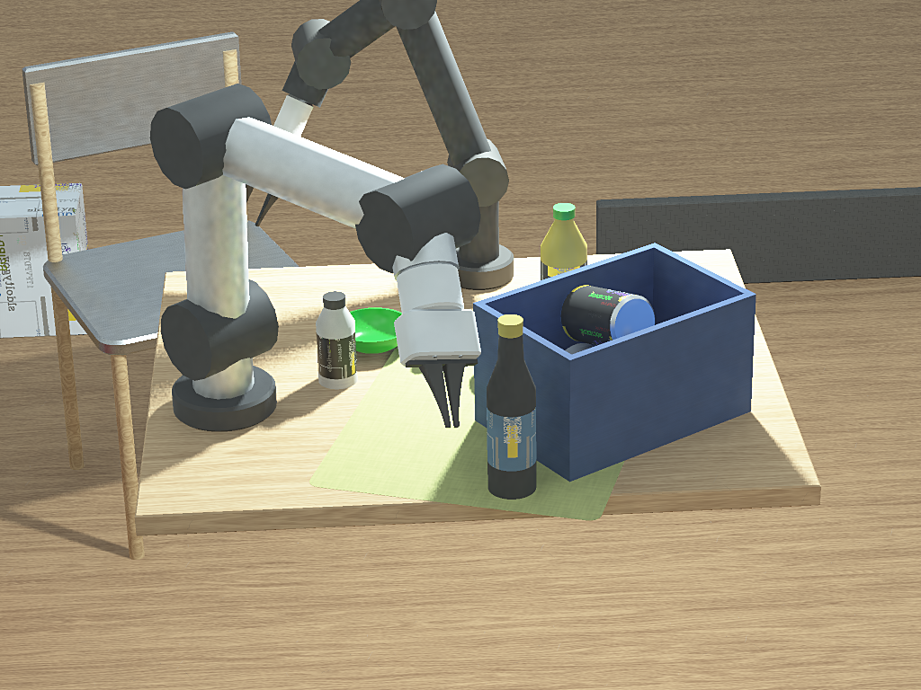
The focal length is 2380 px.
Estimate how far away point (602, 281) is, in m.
3.130
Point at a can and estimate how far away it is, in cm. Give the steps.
Pixel: (603, 314)
Edge pixels: (561, 309), (650, 326)
Size in pixels = √((650 - 561)² + (326 - 309)²) = 91 px
Real size ≈ 12.2 cm
Distance = focal length × real size / size in pixels = 2380 × 12.2 / 91 = 319.1 cm
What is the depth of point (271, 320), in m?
3.082
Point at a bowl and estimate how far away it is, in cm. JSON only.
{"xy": [375, 330], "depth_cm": 332.4}
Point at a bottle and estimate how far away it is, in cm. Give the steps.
Pixel: (335, 343)
Edge pixels: (333, 291), (338, 388)
Size in pixels = √((338 - 333)² + (388 - 291)²) = 97 px
Real size ≈ 13.3 cm
Distance = focal length × real size / size in pixels = 2380 × 13.3 / 97 = 326.3 cm
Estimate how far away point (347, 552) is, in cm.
448.6
